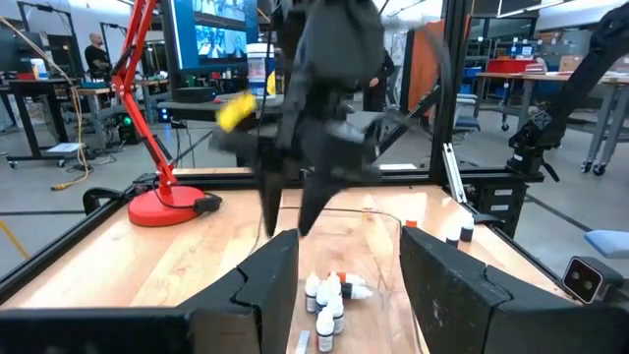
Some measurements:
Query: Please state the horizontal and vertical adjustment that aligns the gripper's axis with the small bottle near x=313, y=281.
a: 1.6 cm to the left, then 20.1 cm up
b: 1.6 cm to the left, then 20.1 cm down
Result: b
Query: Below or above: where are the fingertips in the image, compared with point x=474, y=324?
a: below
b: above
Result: b
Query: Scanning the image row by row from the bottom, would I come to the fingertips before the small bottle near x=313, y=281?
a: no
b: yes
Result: a
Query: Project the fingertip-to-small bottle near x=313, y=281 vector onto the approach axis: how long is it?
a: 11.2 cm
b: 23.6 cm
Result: b
